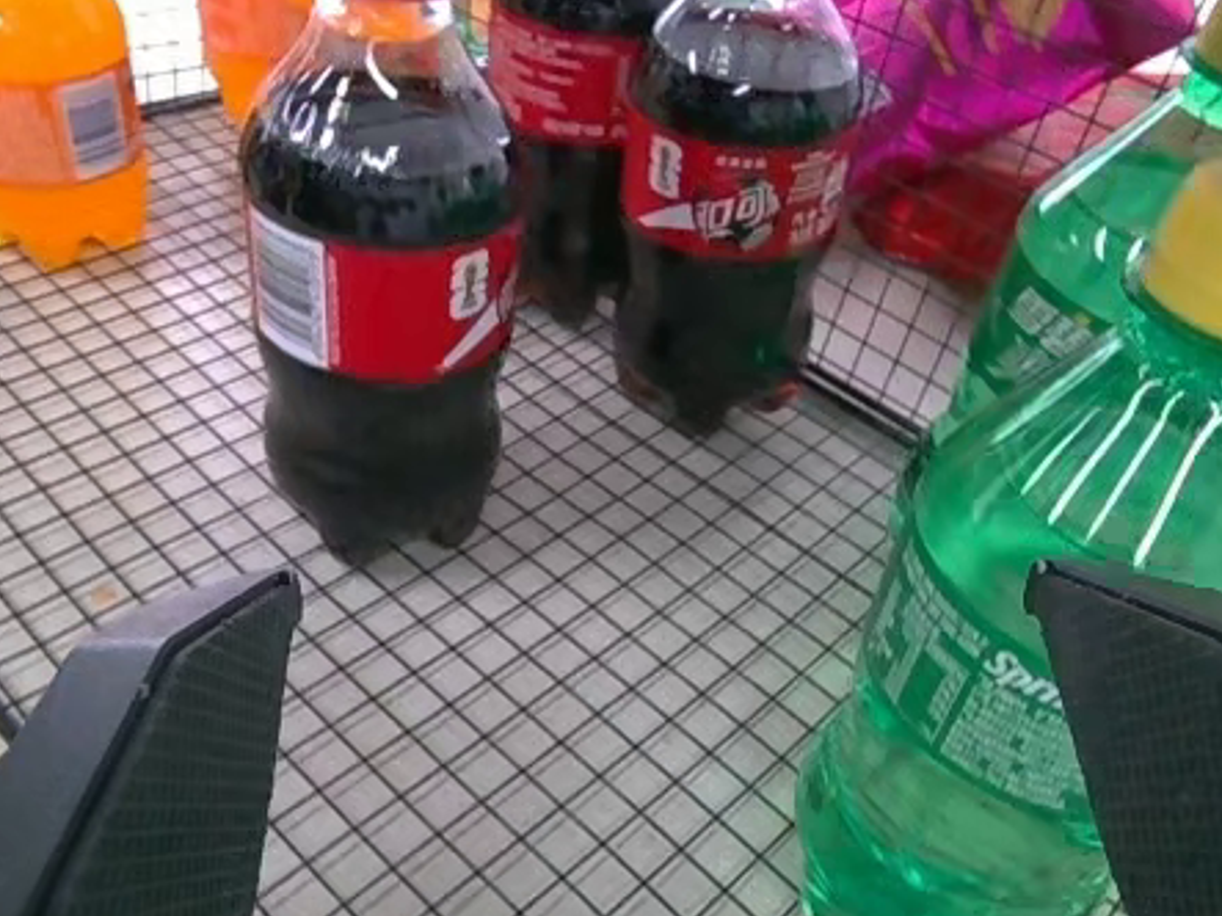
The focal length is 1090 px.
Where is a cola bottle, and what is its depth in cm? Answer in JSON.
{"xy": [384, 213], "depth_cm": 22.4}
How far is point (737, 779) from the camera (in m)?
0.26
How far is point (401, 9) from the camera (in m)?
0.22
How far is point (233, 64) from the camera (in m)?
0.42
